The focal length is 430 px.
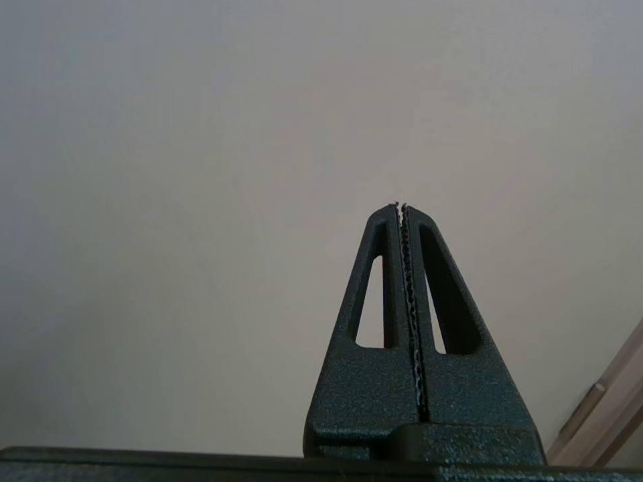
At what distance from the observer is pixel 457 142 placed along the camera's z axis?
0.432m

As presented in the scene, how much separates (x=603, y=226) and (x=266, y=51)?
414mm

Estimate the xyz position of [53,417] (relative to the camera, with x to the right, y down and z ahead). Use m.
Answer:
(-0.414, 0.274, 0.700)

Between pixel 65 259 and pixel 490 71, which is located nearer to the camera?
pixel 490 71

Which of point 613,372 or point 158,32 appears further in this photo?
point 613,372

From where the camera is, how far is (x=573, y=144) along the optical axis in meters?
0.425

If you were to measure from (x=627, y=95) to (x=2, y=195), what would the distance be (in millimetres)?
654

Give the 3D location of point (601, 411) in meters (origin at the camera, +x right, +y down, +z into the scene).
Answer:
(0.432, 0.264, 0.627)

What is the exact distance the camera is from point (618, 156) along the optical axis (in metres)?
0.428

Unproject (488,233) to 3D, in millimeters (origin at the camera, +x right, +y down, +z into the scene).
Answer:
(194, -8, 487)

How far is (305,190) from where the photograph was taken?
46.8 cm

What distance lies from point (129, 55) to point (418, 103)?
27.0 cm

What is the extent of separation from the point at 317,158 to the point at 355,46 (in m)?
0.114

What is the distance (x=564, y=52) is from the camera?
0.379 m

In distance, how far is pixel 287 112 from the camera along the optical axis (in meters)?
0.424

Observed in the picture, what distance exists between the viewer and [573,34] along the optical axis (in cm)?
37.0

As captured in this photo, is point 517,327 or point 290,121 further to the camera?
point 517,327

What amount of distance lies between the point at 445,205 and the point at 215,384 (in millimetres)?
416

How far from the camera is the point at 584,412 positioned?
2.102 feet

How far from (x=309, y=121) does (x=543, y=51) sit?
228mm

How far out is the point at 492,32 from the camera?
37.5 cm
